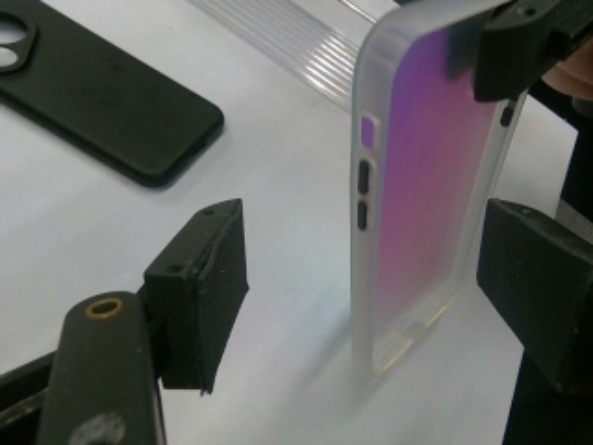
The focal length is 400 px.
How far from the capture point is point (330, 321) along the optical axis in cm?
21.8

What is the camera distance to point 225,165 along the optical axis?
0.832ft

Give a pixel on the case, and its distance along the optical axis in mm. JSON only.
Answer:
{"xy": [421, 195], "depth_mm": 131}

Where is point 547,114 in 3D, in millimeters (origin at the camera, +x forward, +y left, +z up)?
(431, -282, 122)

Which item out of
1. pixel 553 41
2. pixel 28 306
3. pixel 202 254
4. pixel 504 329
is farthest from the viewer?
pixel 504 329

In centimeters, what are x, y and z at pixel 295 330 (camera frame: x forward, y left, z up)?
(20.9, 0.0, -5.6)

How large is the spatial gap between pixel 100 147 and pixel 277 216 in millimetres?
103

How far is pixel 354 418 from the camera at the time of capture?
19.3 centimetres

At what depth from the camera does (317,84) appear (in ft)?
1.075

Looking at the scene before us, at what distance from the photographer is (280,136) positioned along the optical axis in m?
0.284

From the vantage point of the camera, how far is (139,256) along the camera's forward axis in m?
0.205

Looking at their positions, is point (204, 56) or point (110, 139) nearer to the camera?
point (110, 139)

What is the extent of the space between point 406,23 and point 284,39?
0.293 metres

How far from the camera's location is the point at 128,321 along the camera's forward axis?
68 mm

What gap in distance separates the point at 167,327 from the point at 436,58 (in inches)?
3.47

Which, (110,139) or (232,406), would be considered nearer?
(232,406)

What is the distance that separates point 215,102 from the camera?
0.282 meters

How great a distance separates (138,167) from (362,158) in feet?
0.541
